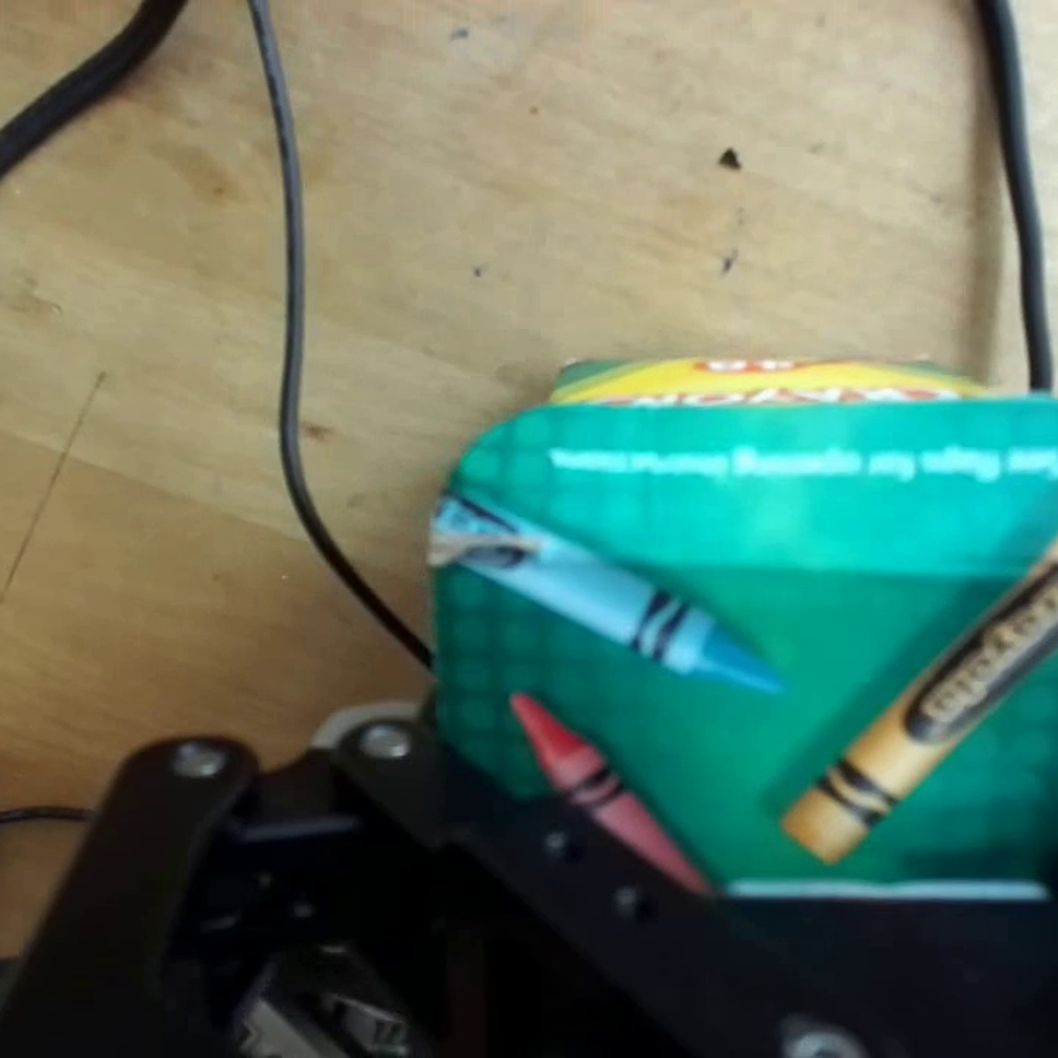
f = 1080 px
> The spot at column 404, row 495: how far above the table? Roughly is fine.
0 millimeters
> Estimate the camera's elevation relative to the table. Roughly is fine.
232 millimeters
